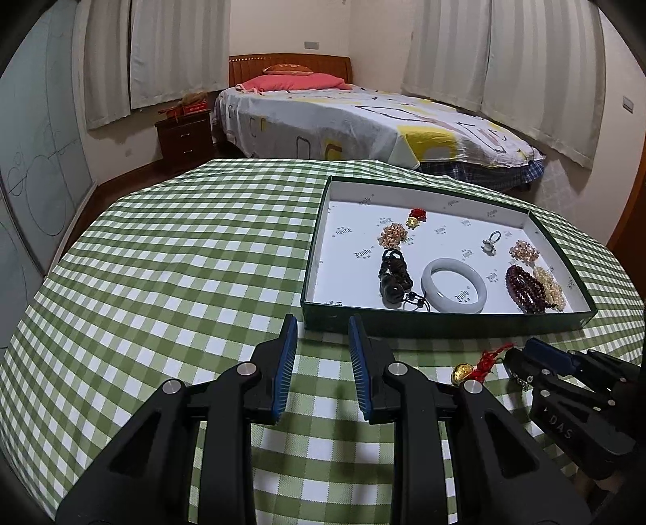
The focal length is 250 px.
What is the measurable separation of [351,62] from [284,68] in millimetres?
1070

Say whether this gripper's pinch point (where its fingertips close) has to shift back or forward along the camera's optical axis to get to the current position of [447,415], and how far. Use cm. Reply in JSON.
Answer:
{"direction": "back", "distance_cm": 7.0}

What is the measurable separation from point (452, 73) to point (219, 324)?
2127mm

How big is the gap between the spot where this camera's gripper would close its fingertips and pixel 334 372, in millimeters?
54

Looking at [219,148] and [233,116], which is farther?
[219,148]

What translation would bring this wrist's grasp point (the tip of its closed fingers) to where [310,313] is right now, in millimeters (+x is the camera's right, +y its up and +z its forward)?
(-9, -1, 38)

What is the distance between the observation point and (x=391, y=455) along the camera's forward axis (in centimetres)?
11.6

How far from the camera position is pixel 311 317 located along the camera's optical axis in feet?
0.566

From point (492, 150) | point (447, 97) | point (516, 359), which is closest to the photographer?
point (516, 359)

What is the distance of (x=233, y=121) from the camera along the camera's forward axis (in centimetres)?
146.2

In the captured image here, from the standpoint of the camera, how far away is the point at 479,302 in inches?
7.76

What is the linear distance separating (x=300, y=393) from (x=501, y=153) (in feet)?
3.706

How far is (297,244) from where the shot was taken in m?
0.266

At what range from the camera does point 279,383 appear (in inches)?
2.73

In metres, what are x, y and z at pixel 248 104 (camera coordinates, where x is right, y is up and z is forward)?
(-0.435, 0.911, 1.199)

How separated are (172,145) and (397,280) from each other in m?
2.097

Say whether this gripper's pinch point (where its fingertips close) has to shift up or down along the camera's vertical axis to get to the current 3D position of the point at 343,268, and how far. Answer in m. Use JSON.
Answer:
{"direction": "up", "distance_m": 0.027}

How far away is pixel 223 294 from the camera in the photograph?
0.210 metres

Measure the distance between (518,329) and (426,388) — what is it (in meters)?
0.177

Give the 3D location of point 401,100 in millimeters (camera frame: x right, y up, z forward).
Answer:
(494, 1024, 1296)

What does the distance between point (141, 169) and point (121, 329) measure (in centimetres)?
241.3

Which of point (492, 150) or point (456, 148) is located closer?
point (456, 148)

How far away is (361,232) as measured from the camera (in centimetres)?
28.4

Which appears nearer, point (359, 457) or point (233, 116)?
point (359, 457)

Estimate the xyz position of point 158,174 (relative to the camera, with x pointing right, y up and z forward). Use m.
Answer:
(-1.439, 0.753, 1.736)

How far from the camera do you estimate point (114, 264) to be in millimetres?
231

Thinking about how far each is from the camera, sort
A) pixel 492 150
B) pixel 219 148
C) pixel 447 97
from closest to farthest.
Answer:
pixel 492 150
pixel 447 97
pixel 219 148
